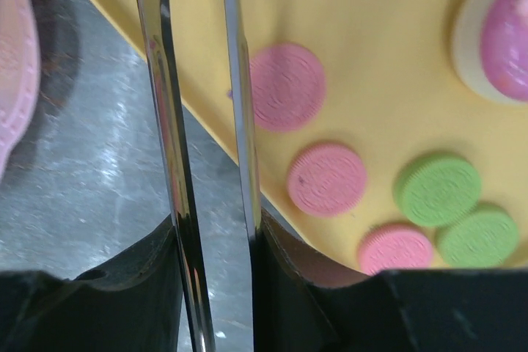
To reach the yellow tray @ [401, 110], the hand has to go right.
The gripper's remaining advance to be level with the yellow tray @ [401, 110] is 5 cm.
